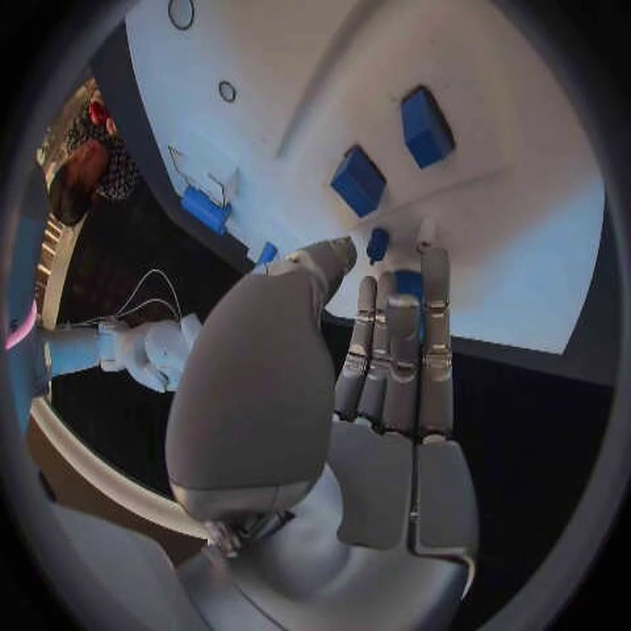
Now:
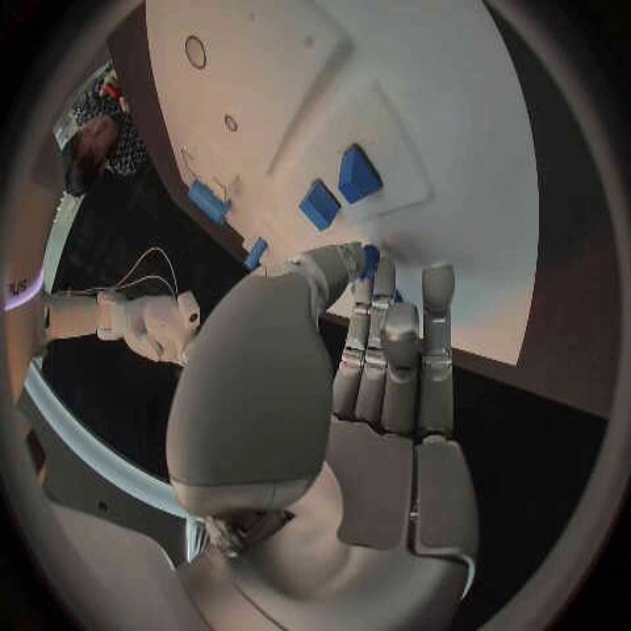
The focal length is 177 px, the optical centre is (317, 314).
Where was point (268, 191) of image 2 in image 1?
[278, 180]
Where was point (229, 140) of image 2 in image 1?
[225, 116]
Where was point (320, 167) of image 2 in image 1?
[359, 128]
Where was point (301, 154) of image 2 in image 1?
[329, 115]
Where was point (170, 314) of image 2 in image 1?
[173, 340]
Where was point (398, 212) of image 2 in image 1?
[464, 186]
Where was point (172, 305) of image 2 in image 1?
[175, 330]
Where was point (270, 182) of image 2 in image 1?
[280, 166]
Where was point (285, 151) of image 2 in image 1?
[304, 116]
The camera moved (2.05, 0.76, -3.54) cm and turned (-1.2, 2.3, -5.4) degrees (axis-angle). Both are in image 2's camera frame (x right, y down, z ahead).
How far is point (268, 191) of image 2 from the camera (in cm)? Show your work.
In image 1: (278, 180)
Lens distortion: too large to triangulate
Estimated depth: about 15.2 cm
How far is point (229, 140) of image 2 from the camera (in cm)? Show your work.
In image 1: (225, 116)
Lens distortion: too large to triangulate
Estimated depth: about 11.2 cm
